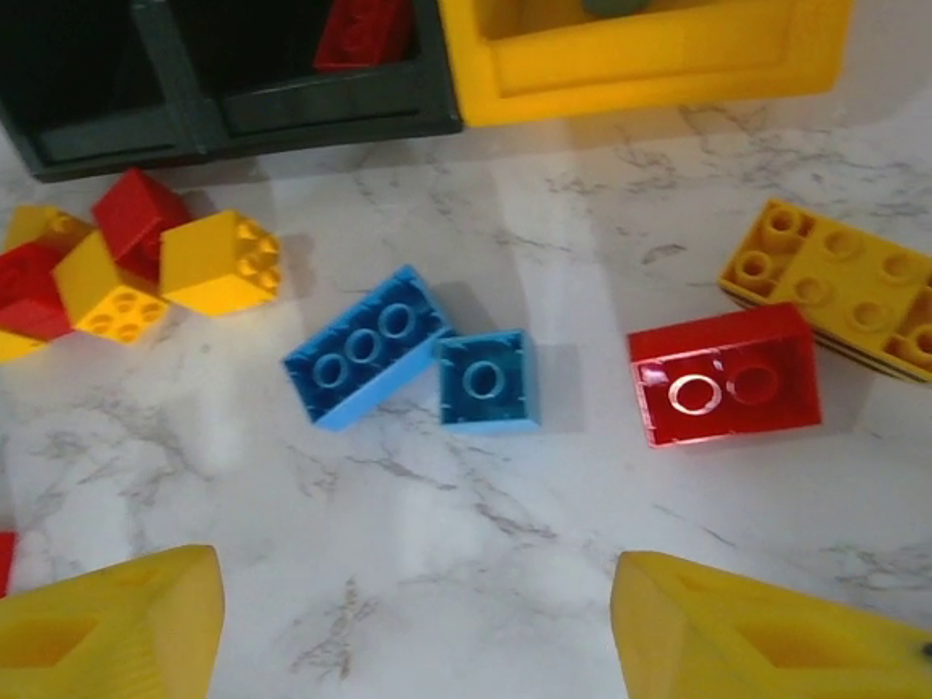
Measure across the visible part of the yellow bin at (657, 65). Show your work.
Actual span ≈ 12.1 cm
Edges: (447, 35), (847, 35)
Span in pixels = 847 − 447 = 400 px
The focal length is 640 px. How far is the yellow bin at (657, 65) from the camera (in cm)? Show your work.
Depth = focal length × actual span / span in pixels = 640 × 12.1 / 400 = 19.4 cm
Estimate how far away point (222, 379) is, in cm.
28.8
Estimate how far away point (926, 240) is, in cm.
19.5
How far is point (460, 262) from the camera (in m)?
0.257
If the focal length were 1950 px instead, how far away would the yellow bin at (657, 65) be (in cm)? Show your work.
Depth = focal length × actual span / span in pixels = 1950 × 12.1 / 400 = 59.0 cm
